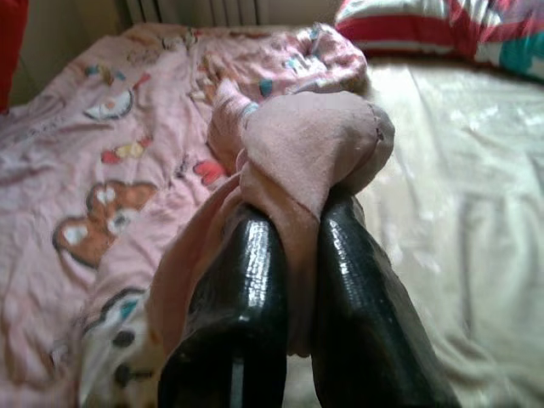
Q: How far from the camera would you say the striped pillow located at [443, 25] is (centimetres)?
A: 96.3
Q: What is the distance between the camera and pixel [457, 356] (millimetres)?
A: 380
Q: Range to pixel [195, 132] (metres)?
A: 0.770
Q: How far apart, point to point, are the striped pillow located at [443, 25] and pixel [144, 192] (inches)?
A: 37.4
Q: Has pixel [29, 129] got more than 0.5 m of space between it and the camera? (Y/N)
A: Y.
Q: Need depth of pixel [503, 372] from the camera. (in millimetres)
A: 365
